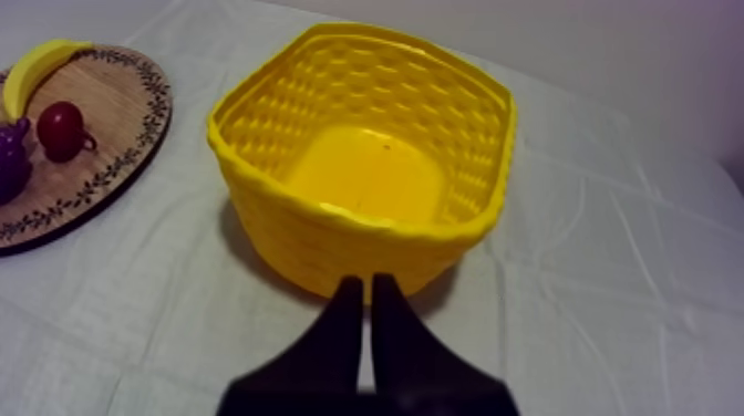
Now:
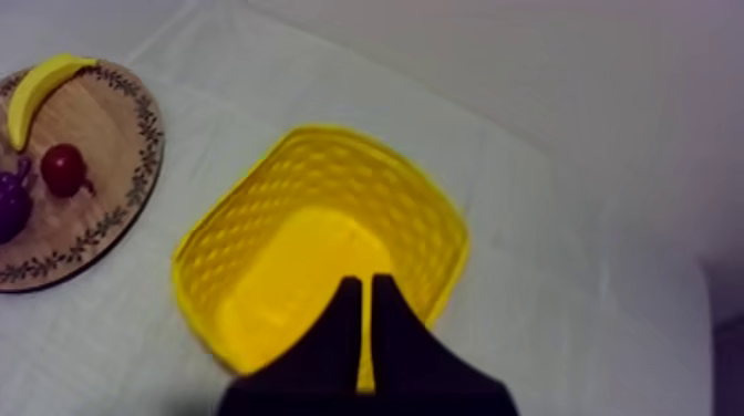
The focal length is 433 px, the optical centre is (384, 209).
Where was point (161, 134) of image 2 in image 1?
[168, 87]
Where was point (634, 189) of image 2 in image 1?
[635, 99]
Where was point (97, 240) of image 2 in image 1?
[109, 181]
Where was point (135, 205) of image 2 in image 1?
[148, 144]
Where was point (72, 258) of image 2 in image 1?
[80, 202]
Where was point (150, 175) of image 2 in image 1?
[161, 118]
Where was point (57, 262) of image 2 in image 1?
[62, 209]
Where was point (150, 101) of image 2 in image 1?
[151, 65]
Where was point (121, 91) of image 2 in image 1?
[120, 63]
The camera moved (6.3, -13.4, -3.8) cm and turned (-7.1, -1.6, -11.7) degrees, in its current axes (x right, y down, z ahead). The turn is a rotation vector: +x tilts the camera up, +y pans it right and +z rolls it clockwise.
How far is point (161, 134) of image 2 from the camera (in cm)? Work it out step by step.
In image 1: (168, 87)
Lens distortion: too large to triangulate
Depth by eye ≈ 41.3 cm
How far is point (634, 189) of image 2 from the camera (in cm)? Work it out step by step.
In image 1: (635, 99)
Lens distortion: too large to triangulate
Depth by eye ≈ 61.6 cm
